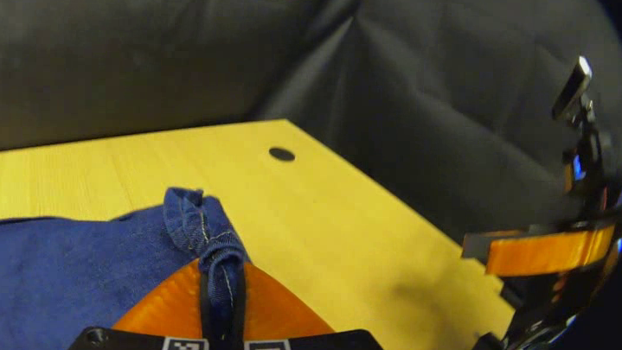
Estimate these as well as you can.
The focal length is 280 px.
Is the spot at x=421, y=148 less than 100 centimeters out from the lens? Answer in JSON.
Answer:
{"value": true}
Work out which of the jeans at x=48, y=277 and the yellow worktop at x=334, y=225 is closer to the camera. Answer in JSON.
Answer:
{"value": "jeans"}
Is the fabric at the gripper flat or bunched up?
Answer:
It is bunched up between the gripper's fingers.
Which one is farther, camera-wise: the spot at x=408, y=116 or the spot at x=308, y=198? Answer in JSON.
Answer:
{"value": "spot at x=408, y=116"}
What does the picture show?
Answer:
A gripper with orange fingers holds a bunched piece of blue denim over a yellow tabletop, with another robot arm or gripper at the right and dark sheeting behind.
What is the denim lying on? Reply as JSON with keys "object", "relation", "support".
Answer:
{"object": "denim", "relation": "on", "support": "yellow table"}
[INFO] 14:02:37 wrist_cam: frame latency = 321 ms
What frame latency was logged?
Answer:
321 ms
